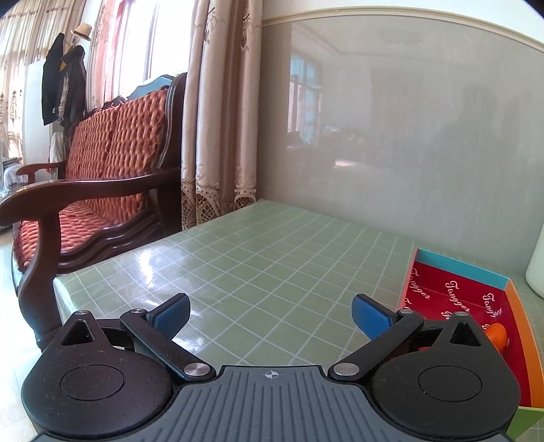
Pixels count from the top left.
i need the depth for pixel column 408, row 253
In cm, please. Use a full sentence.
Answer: Measured from the camera, pixel column 408, row 253 is 41.6 cm away.
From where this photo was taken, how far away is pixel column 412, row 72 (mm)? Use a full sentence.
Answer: Along the camera's viewing axis, pixel column 412, row 72 is 400 mm out.
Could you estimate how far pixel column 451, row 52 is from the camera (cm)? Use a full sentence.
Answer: Pixel column 451, row 52 appears at a camera distance of 32.8 cm.
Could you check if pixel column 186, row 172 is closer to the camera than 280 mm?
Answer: No
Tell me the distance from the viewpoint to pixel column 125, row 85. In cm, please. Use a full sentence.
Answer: Relative to the camera, pixel column 125, row 85 sits at a depth of 126.9 cm.
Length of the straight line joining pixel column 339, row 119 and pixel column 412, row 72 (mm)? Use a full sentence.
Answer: The actual distance between pixel column 339, row 119 and pixel column 412, row 72 is close to 212 mm.
